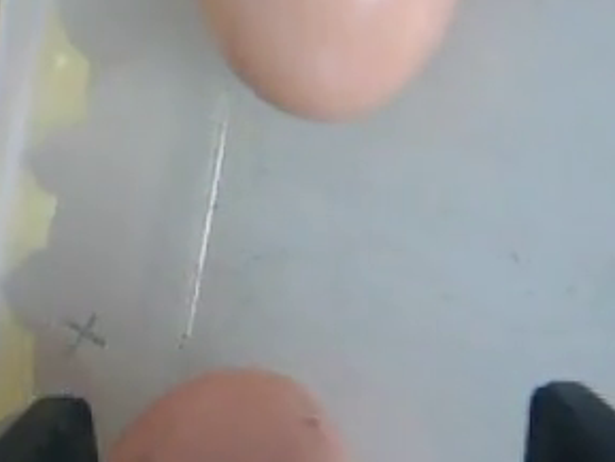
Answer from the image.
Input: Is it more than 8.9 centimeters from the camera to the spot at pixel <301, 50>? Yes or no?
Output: yes
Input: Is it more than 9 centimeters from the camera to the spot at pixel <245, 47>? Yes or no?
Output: yes
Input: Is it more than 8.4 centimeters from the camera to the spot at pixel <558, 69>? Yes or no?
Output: yes
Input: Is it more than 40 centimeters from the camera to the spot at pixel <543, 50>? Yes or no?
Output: no
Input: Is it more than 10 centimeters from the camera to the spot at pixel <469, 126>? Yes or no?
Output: yes
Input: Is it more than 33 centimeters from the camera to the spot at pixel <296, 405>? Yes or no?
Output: no
